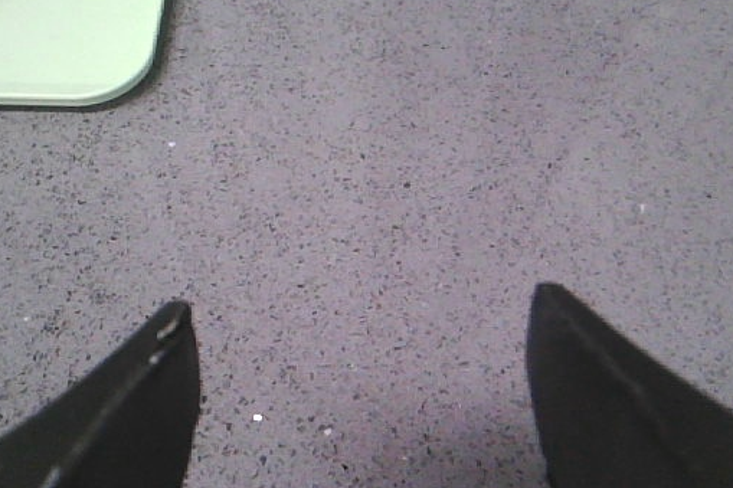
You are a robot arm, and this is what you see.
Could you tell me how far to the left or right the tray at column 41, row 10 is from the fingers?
Left by 179 mm
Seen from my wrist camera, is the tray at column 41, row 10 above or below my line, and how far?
Up by 5 mm
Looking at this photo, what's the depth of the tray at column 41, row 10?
396 mm
